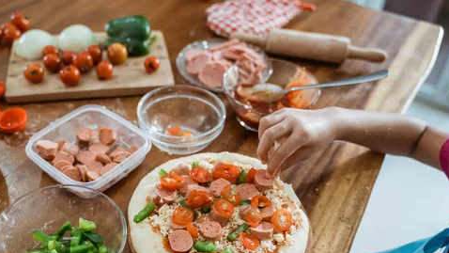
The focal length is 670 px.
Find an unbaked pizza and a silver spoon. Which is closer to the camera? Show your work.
Unbaked pizza: at (217, 218), depth: about 88.3 cm
Silver spoon: at (281, 92), depth: about 106.1 cm
Comparison: 88.3 < 106.1
Answer: unbaked pizza
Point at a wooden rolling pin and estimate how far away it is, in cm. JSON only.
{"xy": [311, 46], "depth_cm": 118.1}
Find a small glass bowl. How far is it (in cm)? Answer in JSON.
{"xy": [49, 222], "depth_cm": 90.5}
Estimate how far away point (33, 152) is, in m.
0.968
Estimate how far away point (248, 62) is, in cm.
113.5
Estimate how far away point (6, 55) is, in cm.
117.7
